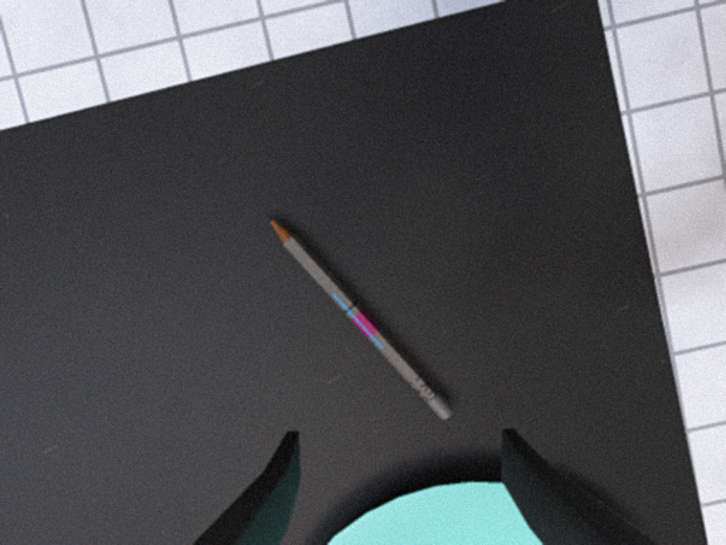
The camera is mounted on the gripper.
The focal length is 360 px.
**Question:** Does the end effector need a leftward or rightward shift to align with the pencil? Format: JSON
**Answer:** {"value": "left"}

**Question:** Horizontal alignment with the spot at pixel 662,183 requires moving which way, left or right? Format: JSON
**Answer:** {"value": "right"}

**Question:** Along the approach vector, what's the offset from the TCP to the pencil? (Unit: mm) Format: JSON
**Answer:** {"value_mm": 83}

